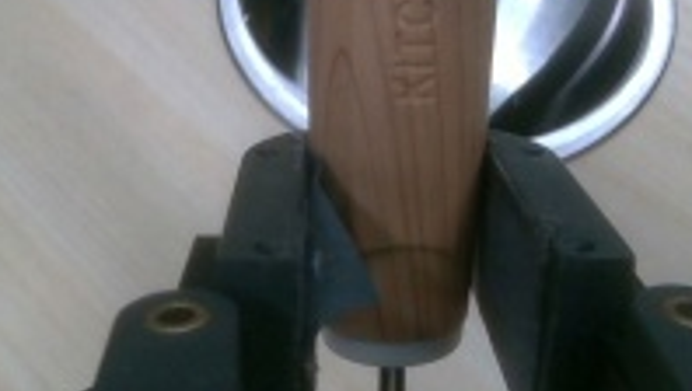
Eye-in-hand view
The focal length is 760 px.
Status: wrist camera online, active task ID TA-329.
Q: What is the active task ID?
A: TA-329
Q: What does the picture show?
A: A dark gripper holds a wooden handle above a light wood-look surface, with a shiny round metal object behind it.
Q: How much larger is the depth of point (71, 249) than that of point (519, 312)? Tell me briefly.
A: Relative to point (519, 312), point (71, 249) is further back by 0.125 m.
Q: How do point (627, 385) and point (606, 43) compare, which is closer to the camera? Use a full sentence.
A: Weighing point (627, 385) against point (606, 43) for camera distance, the nearer is point (627, 385).
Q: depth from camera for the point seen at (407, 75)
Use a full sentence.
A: The z-distance from the camera to the point seen at (407, 75) is 0.088 m.
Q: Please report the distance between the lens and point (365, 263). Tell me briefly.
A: The picture puts point (365, 263) at a depth of 0.095 m.
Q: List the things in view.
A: Wooden handle, gripper jaws, round metal object, light surface
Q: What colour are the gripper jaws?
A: The gripper jaws are black.
